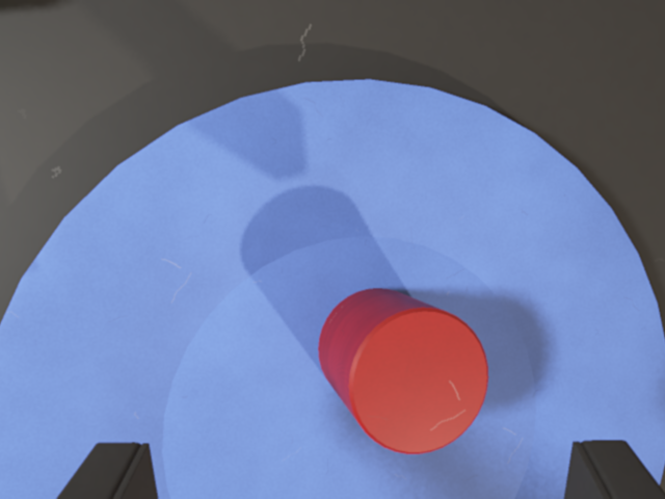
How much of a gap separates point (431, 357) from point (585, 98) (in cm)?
12.7

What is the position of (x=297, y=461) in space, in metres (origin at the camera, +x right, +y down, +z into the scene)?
(-0.012, 0.072, 0.195)

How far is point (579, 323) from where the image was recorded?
0.208m

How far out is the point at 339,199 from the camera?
18.8 cm

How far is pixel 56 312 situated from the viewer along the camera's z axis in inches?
6.55

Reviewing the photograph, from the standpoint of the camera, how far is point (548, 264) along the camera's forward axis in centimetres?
20.3

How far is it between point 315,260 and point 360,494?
0.276 ft

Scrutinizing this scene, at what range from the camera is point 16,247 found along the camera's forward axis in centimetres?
17.6

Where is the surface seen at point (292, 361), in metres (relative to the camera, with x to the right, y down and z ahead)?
(-0.013, 0.038, 0.192)

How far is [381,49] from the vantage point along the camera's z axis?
19.7cm

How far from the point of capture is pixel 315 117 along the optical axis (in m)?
0.179

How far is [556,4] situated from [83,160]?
0.175 m

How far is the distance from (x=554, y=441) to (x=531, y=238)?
0.079 m

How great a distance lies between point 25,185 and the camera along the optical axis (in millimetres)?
176
